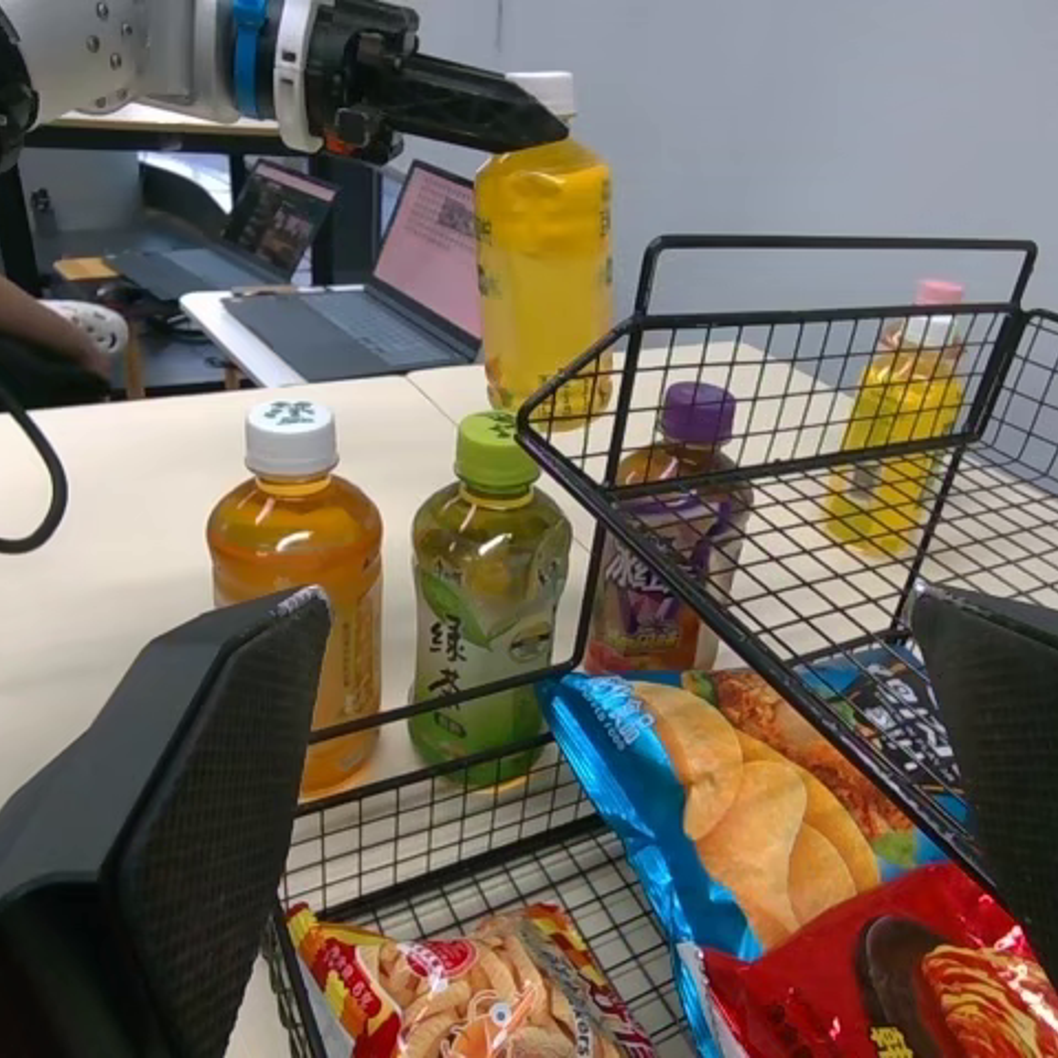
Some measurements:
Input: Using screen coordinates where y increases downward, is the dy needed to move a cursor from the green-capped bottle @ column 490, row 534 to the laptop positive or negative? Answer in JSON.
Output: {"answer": "negative"}
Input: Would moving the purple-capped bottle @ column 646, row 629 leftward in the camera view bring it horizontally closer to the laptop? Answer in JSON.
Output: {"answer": "yes"}
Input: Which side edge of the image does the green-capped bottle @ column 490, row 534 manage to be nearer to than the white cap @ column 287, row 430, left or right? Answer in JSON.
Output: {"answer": "right"}
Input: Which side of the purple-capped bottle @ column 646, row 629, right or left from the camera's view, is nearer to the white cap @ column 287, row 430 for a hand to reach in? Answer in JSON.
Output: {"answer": "left"}
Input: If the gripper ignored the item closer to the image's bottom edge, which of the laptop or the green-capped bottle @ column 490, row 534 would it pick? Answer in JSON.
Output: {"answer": "the laptop"}
